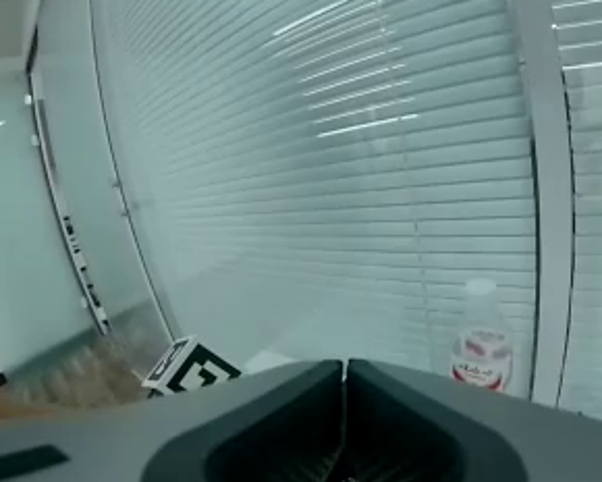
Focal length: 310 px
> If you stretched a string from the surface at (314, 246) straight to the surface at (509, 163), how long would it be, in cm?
Taking depth into account, the surface at (314, 246) and the surface at (509, 163) are 31.4 centimetres apart.
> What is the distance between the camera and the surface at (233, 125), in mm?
Relative to the camera, the surface at (233, 125) sits at a depth of 530 millimetres.
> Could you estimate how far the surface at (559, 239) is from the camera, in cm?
The surface at (559, 239) lies at roughly 23.8 centimetres from the camera.
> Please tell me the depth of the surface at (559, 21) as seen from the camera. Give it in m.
Relative to the camera, the surface at (559, 21) sits at a depth of 0.191 metres.
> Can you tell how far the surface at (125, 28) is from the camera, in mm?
Measured from the camera, the surface at (125, 28) is 680 millimetres away.
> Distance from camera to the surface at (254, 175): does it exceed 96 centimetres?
no
